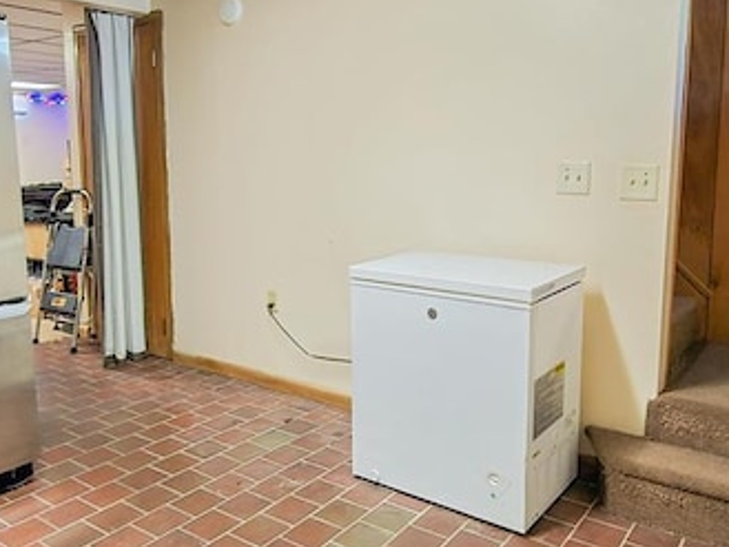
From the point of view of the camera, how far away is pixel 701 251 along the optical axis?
316cm

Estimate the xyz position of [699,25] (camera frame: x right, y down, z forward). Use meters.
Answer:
(1.52, -1.13, 2.99)

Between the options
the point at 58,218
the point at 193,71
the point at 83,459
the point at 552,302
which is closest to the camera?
the point at 552,302

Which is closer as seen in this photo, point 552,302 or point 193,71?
point 552,302

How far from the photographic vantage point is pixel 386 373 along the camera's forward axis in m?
2.52

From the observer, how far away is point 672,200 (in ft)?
7.72

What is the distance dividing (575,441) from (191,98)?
2680 millimetres

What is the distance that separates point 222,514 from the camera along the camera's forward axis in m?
2.44

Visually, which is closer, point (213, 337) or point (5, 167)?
point (5, 167)

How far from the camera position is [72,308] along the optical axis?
4655 millimetres

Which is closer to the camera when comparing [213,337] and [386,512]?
[386,512]

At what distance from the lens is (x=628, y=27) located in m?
2.33

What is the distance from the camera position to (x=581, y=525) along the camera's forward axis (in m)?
2.33

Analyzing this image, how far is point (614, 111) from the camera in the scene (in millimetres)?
2408

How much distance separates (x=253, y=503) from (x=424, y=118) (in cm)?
169

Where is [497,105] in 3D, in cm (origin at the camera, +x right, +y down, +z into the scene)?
(54, -68, 267)

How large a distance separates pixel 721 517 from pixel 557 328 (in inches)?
30.7

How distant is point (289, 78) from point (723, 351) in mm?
2410

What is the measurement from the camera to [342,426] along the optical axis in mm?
3202

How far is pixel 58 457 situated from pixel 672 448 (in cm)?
245

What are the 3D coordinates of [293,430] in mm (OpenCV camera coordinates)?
(-322, 715, 3147)

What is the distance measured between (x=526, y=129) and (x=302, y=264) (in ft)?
4.49

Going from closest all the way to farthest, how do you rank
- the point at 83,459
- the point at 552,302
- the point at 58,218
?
the point at 552,302
the point at 83,459
the point at 58,218
